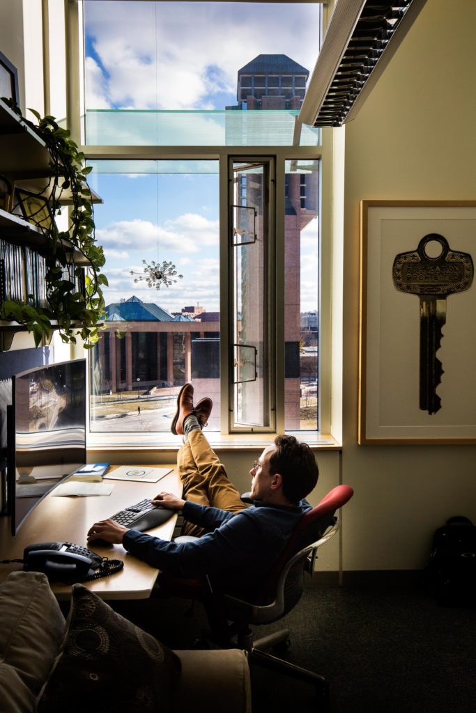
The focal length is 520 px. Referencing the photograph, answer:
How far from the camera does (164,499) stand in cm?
201

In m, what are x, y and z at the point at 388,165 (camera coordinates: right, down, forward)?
(0.80, -1.01, 2.74)

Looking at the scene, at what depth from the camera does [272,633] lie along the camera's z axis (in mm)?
2350

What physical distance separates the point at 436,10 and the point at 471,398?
2053mm

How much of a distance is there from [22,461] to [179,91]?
7.55 ft

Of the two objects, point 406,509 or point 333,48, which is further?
point 406,509

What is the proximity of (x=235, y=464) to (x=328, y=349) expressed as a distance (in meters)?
0.87

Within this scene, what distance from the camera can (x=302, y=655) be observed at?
2.22m

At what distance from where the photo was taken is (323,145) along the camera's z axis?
118 inches

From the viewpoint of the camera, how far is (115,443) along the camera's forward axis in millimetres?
2930

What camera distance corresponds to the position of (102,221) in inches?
119

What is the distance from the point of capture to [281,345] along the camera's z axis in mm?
3039

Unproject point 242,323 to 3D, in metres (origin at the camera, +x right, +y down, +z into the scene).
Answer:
(0.03, -0.20, 3.08)

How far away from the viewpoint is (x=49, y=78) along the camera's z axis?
2686mm

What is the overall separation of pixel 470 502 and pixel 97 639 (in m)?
2.42

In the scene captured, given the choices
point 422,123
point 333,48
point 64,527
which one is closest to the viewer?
point 333,48

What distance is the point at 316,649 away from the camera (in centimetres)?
227

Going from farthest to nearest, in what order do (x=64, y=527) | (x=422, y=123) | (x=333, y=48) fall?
1. (x=422, y=123)
2. (x=64, y=527)
3. (x=333, y=48)

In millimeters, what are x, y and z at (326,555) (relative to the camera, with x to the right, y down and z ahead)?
(486, 1093, 2848)

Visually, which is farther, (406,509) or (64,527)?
(406,509)

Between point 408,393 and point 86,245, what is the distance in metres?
1.81

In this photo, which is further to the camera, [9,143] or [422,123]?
[422,123]

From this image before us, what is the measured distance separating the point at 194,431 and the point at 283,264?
110 centimetres
